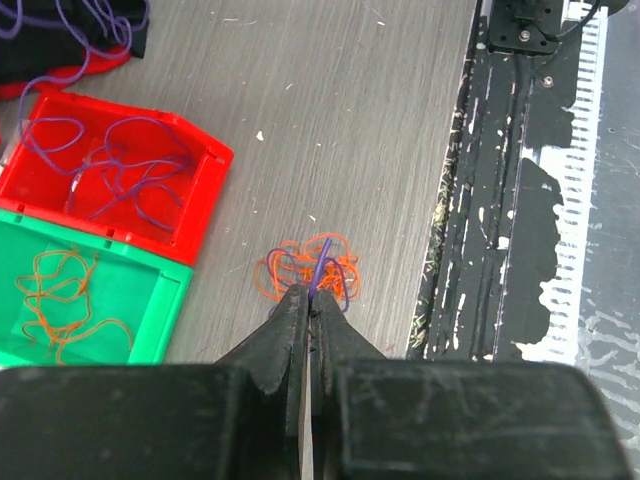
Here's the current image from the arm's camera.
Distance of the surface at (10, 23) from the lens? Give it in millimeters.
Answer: approximately 446 millimeters
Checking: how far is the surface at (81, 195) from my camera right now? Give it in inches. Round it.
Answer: approximately 18 inches
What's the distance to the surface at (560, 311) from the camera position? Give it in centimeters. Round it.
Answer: approximately 39 centimeters
